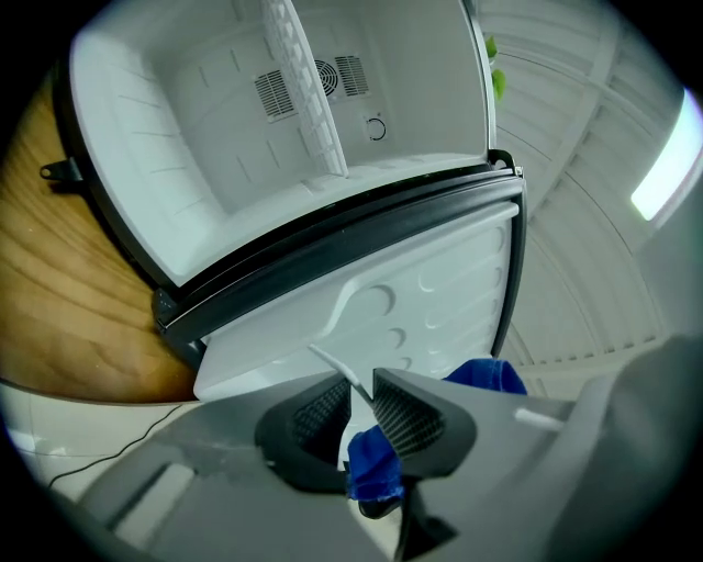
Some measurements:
**The spot at pixel (383, 371) — depth?
[1] 3.9 inches
[2] 2.5 inches
[3] 9.0 inches
[4] 5.9 inches**
[1] 3.9 inches

**Estimate depth: the spot at pixel (459, 245).
[1] 2.8 inches
[2] 4.2 inches
[3] 6.3 inches**
[3] 6.3 inches

**So how far is the spot at pixel (227, 318) from the spot at pixel (409, 197)?
[1] 1.6 inches
[2] 0.7 inches
[3] 3.4 inches
[4] 7.1 inches**
[4] 7.1 inches

**What depth would a depth sensor at the camera report for the spot at pixel (499, 265)?
[1] 14.1 inches
[2] 25.8 inches
[3] 47.4 inches
[4] 7.7 inches**
[4] 7.7 inches

**distance camera the spot at pixel (326, 263)
[1] 2.7 inches
[2] 4.8 inches**
[2] 4.8 inches

